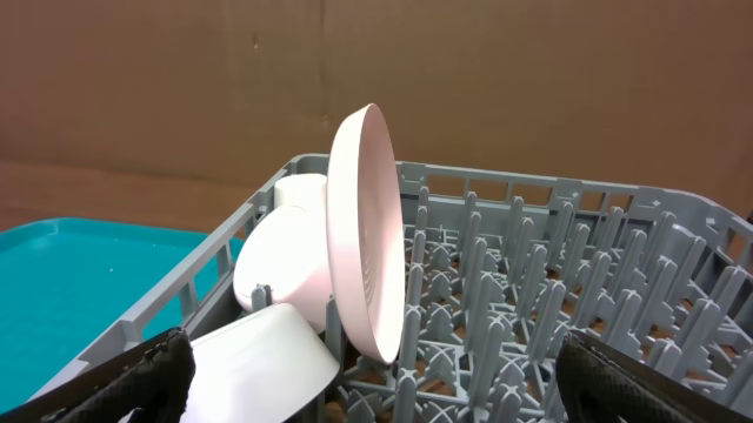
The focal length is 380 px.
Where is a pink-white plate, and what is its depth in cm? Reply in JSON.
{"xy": [348, 229], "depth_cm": 19.7}
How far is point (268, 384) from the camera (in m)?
0.172
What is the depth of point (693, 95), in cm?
52.2
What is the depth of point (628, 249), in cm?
39.0
